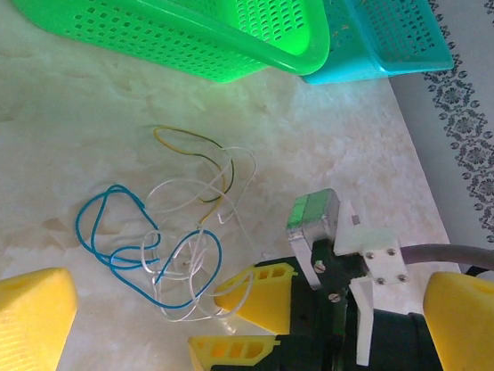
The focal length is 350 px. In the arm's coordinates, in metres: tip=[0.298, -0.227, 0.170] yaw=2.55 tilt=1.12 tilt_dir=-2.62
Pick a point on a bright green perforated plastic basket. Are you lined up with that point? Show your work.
Bright green perforated plastic basket: pixel (142, 27)
Where the gripper would land if it went straight down: (62, 314)
Offset right in the picture ≈ -0.012 m, ignoring height (the point only appears right of the landing spot because of the viewpoint)
Offset up in the picture ≈ 0.164 m
Picture right, in the arm's axes = (cos(yaw), sin(yaw)) = (cos(2.55), sin(2.55)) = (-0.830, 0.558)
Picture up, in the arm's axes = (-sin(yaw), cos(yaw)) = (-0.558, -0.830)
Move = offset right × picture right + offset up × picture up = -0.012 × (-0.830, 0.558) + 0.164 × (-0.558, -0.830) = (-0.082, -0.143) m
Goal = tip + move = (0.298, -0.227) + (-0.082, -0.143) = (0.216, -0.370) m
Length of the move = √((-0.082)² + (-0.143)²) = 0.165 m
Lined up (within 0.02 m)? 0.165 ≥ 0.02, so no
